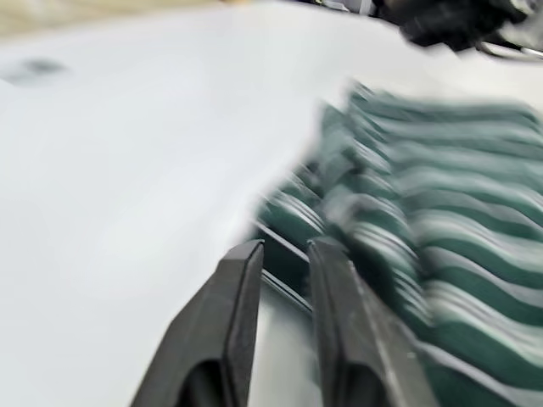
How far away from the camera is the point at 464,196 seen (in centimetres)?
16.6

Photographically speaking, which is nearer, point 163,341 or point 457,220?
point 163,341

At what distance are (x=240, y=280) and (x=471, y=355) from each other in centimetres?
9.8

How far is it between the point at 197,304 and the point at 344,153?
0.166 metres

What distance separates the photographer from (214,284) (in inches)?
2.69

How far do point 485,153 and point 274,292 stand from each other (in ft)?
0.670

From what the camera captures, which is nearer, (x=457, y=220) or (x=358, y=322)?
(x=358, y=322)

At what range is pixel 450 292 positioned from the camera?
0.117 meters

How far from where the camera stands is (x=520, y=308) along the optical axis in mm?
117

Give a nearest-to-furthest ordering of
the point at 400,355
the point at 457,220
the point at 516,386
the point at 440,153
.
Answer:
the point at 400,355 → the point at 516,386 → the point at 457,220 → the point at 440,153

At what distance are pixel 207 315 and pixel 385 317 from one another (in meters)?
0.042

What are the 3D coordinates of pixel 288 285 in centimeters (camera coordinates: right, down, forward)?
(0.6, 3.0, 12.1)

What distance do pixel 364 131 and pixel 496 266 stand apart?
6.12 inches

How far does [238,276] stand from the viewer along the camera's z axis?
7.0 cm

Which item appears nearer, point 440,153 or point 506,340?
point 506,340

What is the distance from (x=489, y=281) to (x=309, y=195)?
0.101m

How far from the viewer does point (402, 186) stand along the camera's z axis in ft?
0.584

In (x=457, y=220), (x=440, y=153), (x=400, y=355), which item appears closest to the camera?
(x=400, y=355)

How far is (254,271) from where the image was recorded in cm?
7.9

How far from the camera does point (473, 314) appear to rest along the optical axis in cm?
11.1

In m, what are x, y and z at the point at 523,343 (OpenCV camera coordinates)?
(0.102, 0.050, 0.104)

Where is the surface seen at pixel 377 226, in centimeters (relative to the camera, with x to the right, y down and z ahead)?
(5.3, 0.2, 13.5)

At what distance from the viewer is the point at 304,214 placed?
140 mm
